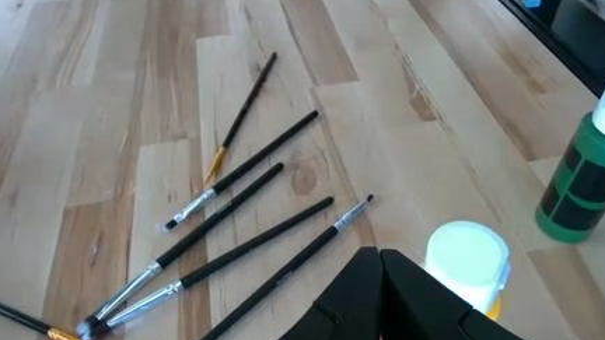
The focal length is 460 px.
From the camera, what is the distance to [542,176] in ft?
0.97

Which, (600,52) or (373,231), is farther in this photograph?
(600,52)

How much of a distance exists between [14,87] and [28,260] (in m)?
0.19

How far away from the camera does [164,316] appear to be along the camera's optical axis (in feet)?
0.78

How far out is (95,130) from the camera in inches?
13.86

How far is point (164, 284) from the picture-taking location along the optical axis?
253 mm

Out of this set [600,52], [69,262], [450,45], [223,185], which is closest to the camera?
[69,262]

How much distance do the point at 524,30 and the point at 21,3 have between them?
0.52 meters

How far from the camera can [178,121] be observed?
35.6 centimetres

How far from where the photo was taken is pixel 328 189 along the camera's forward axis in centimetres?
29.7

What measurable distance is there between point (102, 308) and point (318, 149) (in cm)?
16.8

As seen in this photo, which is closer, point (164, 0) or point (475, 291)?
point (475, 291)

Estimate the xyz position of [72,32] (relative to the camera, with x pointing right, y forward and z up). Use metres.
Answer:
(-0.220, 0.461, 0.131)

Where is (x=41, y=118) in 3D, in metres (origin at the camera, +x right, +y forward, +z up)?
(-0.200, 0.367, 0.039)

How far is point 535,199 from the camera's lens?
28.1 cm

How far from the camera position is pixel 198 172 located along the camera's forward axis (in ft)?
1.03

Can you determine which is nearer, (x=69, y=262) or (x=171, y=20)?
(x=69, y=262)

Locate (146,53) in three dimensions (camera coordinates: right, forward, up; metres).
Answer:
(-0.140, 0.428, 0.104)

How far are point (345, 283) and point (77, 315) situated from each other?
211mm

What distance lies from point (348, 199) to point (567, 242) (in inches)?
5.32

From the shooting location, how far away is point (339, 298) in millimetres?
77

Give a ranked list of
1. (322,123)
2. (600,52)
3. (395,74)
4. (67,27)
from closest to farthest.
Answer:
(322,123) → (395,74) → (67,27) → (600,52)
